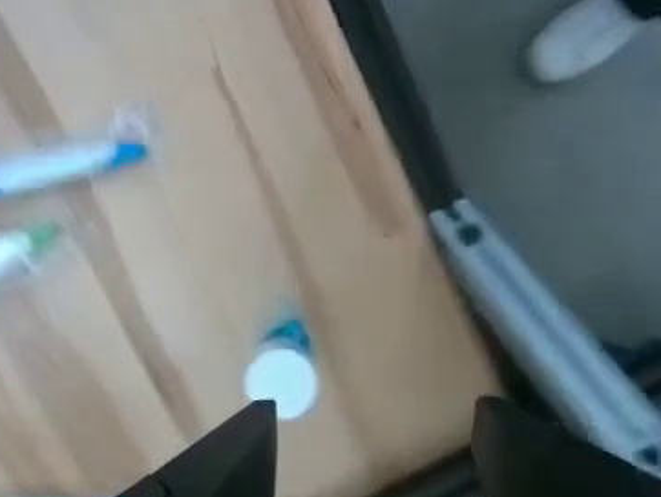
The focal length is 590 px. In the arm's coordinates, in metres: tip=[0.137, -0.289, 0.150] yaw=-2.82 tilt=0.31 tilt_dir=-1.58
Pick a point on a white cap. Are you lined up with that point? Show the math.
White cap: pixel (282, 373)
Where the gripper would land: (316, 339)
Offset right in the picture ≈ -0.017 m
Offset up in the picture ≈ -0.003 m
Picture right, in the arm's axes = (cos(yaw), sin(yaw)) = (cos(-2.82), sin(-2.82)) = (-0.949, -0.316)
Picture up, in the arm's axes = (-sin(yaw), cos(yaw)) = (0.316, -0.949)
Move = offset right × picture right + offset up × picture up = -0.017 × (-0.949, -0.316) + (-0.003) × (0.316, -0.949) = (0.015, 0.008) m
Target = tip + move = (0.137, -0.289) + (0.015, 0.008) = (0.152, -0.281) m
Length of the move = √(0.015² + 0.008²) = 0.017 m
Lined up (within 0.02 m)? 0.017 < 0.02, so yes
